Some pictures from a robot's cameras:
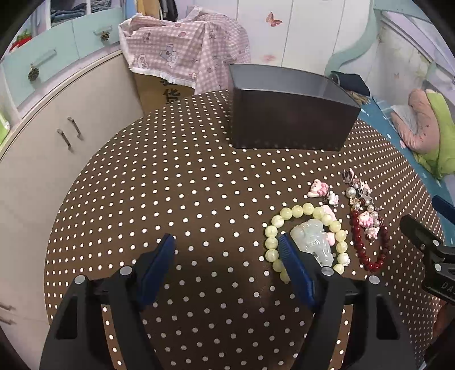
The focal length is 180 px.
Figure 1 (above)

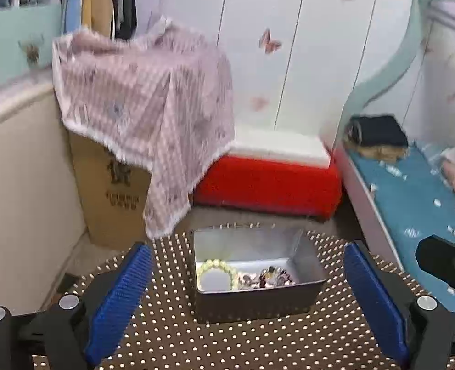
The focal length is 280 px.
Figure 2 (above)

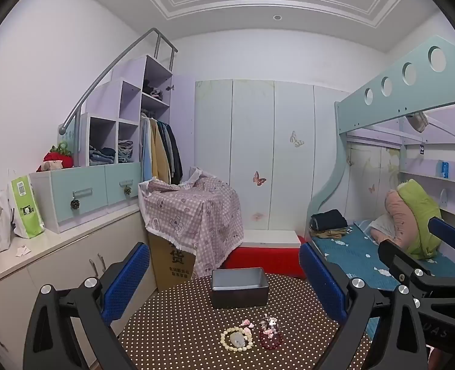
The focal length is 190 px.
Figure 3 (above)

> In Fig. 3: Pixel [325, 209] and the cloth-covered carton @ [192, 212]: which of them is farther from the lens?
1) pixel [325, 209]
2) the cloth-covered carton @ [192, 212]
1)
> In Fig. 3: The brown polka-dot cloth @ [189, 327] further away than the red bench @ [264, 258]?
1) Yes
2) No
2)
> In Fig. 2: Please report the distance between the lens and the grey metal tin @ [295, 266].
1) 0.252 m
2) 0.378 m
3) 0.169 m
2)
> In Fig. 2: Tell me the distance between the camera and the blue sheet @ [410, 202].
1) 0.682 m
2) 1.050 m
2)
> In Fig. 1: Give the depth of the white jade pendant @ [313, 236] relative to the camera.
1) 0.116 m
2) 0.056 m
1)
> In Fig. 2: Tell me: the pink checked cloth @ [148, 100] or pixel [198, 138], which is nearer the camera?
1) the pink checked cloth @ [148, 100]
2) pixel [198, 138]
1)
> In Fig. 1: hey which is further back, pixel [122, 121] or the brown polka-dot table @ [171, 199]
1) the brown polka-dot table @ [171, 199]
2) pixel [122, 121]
2)
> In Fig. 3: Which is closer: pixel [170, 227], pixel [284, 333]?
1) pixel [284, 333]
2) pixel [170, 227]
1)
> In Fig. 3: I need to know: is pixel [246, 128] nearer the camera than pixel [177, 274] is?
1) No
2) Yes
1)
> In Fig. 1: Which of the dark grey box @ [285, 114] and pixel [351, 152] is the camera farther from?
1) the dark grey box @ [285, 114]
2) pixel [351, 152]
2)
